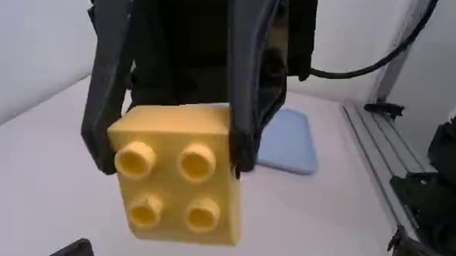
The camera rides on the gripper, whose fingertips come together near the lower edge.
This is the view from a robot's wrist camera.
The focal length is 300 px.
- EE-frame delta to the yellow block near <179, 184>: left by 1.7cm, up by 2.9cm, back by 0.4cm
